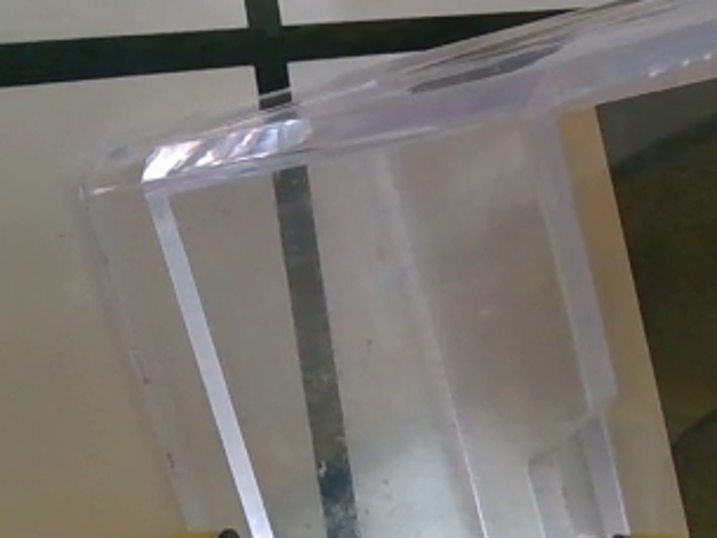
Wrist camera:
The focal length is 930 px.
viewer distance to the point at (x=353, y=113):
10 centimetres.
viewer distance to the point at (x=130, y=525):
10 centimetres.
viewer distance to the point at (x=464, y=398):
11 centimetres.
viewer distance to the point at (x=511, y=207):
12 centimetres.
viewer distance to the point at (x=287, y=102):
10 centimetres.
